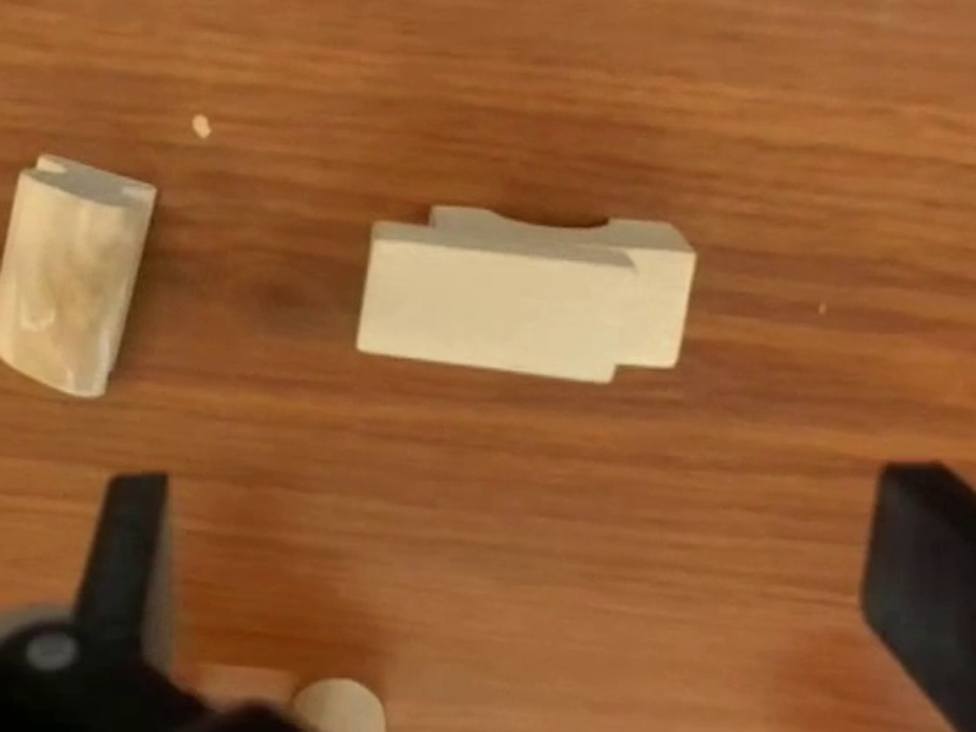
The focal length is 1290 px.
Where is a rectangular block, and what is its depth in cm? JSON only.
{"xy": [495, 301], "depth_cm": 29.7}
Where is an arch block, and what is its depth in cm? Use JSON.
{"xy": [660, 305], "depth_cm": 30.6}
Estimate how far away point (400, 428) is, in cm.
36.1
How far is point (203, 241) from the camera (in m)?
0.344
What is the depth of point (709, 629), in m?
0.378
